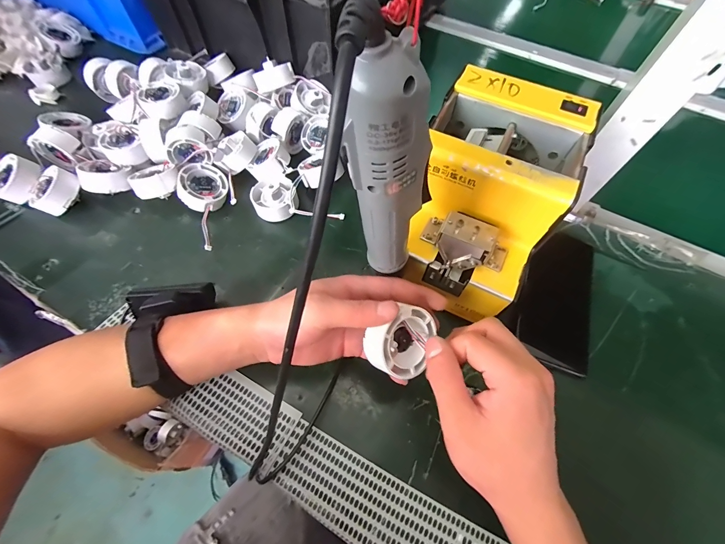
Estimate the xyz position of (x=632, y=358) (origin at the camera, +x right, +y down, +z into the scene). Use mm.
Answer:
(272, 87, 324)

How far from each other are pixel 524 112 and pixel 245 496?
1.812 feet

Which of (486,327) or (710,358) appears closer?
(486,327)

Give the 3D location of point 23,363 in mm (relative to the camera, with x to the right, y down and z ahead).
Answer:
(-266, 72, 252)

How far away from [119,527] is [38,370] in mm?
941

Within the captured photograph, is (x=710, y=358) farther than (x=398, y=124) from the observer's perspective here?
Yes

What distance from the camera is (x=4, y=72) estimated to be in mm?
517

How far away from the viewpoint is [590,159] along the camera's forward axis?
0.329 m

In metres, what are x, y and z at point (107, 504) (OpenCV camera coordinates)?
(-0.692, 0.630, 0.871)

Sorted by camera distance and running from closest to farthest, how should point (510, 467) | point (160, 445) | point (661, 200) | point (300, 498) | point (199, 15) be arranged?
point (510, 467) → point (300, 498) → point (199, 15) → point (661, 200) → point (160, 445)

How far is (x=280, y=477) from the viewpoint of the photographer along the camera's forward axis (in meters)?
0.267

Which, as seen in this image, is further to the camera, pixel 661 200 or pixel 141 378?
pixel 661 200

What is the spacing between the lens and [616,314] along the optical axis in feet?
1.132

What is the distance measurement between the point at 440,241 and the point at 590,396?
20.7 cm

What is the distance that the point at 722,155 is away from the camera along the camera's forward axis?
55.9 cm

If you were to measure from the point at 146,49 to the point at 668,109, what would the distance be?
0.724 metres

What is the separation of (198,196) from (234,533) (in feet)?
1.336

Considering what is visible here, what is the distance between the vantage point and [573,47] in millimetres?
838

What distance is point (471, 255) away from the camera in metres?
0.274

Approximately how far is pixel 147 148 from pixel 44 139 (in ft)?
0.389

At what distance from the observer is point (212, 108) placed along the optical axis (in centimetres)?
44.4

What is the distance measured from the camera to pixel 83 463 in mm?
963

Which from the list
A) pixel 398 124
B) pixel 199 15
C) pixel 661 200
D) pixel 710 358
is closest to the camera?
pixel 398 124
